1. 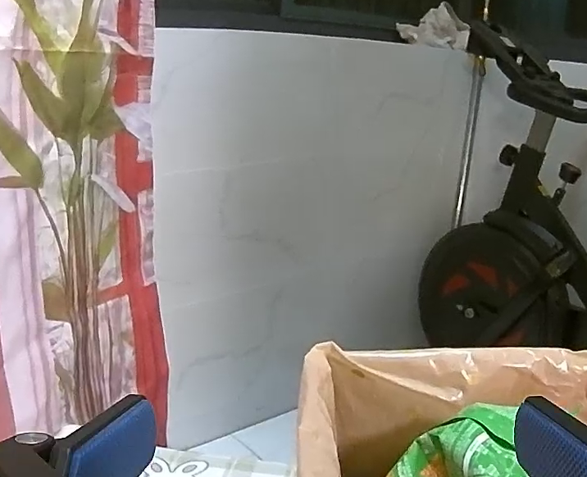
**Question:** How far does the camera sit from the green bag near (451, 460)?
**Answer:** Roughly 32 centimeters.

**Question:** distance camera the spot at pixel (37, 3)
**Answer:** Roughly 58 centimeters.

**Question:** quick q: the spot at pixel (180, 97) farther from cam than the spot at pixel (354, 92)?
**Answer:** No.

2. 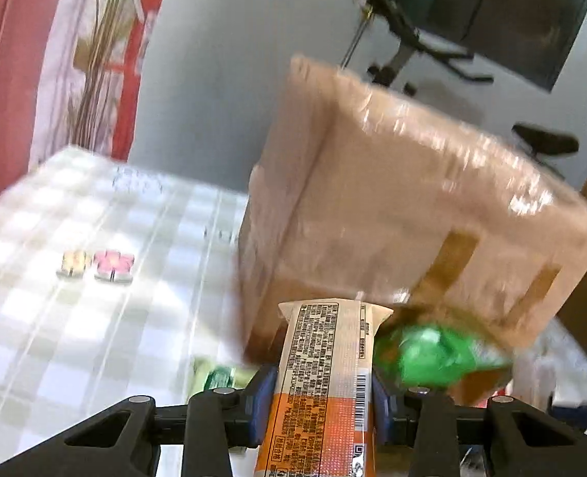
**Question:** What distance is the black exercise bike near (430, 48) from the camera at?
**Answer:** Roughly 111 centimeters.

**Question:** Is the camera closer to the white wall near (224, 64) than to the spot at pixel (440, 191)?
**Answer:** No.

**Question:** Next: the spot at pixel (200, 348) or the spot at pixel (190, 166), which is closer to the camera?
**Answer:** The spot at pixel (200, 348).

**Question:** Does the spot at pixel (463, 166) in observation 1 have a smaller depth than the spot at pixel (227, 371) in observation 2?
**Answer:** No.

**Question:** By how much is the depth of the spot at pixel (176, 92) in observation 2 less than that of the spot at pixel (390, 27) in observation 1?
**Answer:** 47 centimeters.

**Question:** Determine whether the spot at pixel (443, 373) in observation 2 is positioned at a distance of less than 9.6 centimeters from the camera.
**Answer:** No.

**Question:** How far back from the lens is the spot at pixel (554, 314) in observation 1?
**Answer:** Roughly 139 centimeters.

